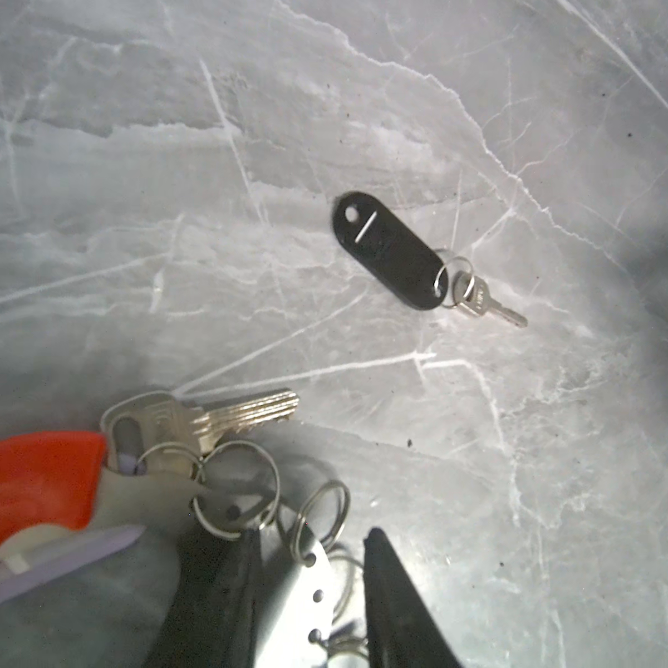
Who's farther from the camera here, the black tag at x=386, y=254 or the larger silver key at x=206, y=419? That would be the black tag.
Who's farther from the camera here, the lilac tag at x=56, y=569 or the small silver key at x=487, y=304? That would be the small silver key.
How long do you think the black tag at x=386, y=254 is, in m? About 0.050 m.
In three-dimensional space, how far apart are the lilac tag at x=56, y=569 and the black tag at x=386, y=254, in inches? Close to 4.9 in.
